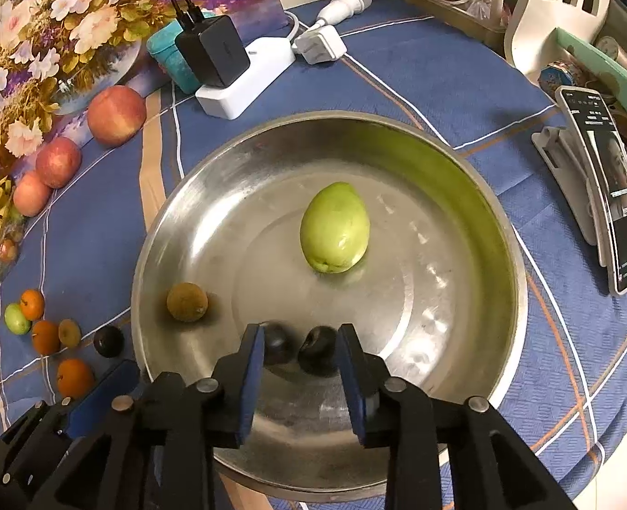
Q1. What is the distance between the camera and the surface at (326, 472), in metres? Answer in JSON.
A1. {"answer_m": 0.114}

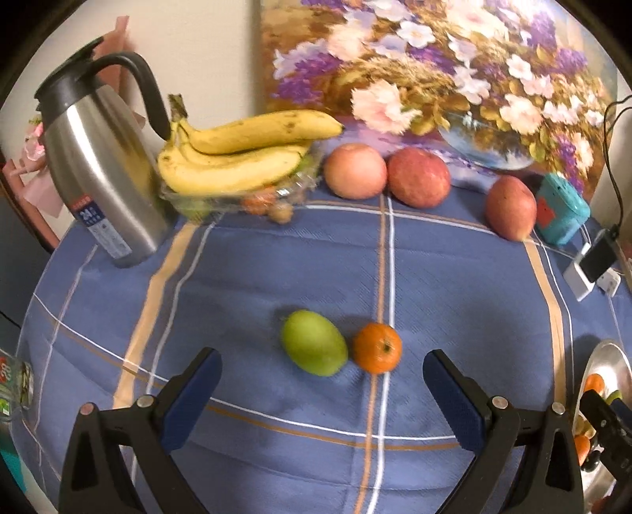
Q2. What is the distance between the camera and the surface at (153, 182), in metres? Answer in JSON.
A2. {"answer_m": 0.224}

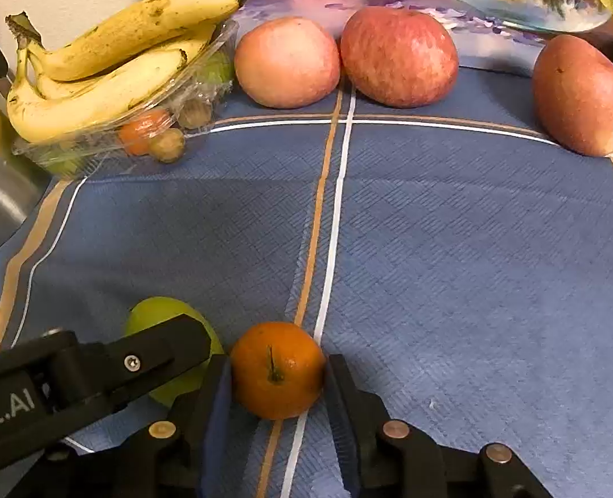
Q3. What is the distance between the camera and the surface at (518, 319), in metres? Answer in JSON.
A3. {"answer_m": 0.133}

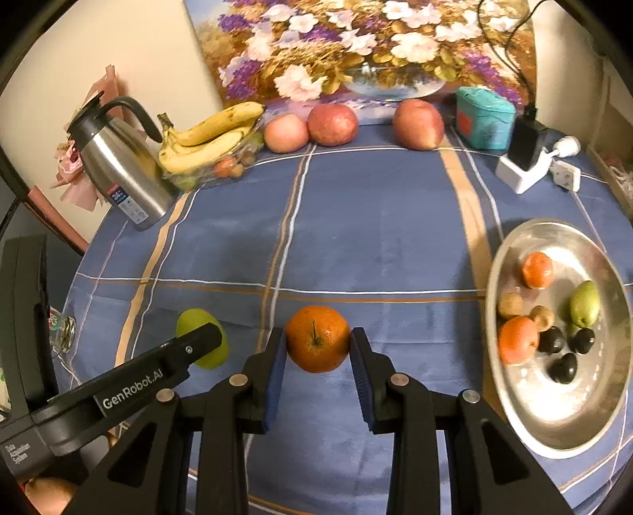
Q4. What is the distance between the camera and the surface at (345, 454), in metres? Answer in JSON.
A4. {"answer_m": 0.151}

